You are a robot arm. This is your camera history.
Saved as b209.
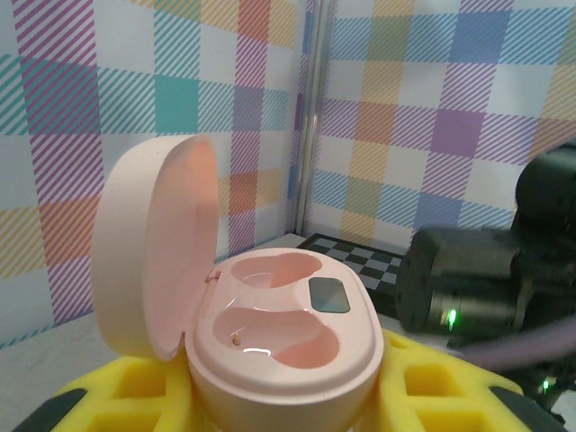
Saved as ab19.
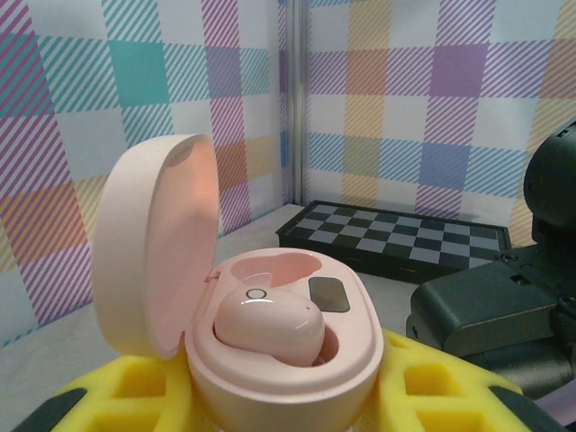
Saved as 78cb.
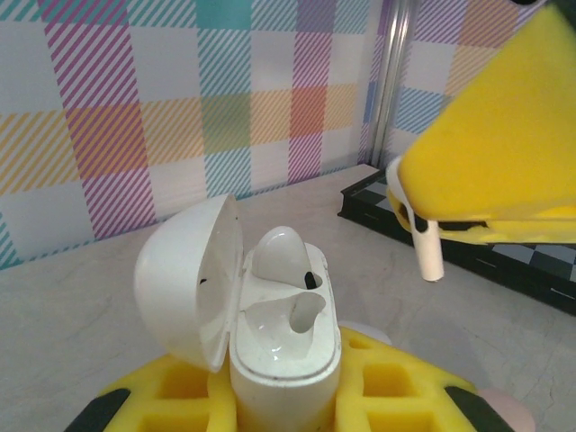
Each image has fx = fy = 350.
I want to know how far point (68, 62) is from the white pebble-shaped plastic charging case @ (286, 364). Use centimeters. 45.4 centimetres
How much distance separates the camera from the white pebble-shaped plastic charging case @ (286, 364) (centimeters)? 5.7 centimetres
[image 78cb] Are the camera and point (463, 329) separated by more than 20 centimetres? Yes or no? yes
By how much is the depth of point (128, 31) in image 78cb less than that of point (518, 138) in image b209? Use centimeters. 23.9 centimetres
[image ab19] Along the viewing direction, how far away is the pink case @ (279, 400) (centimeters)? 5.3 centimetres
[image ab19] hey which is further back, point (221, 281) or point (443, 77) point (443, 77)
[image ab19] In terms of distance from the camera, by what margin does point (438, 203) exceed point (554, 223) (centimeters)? 56.1 centimetres
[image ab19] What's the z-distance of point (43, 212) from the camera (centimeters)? 44.6 centimetres
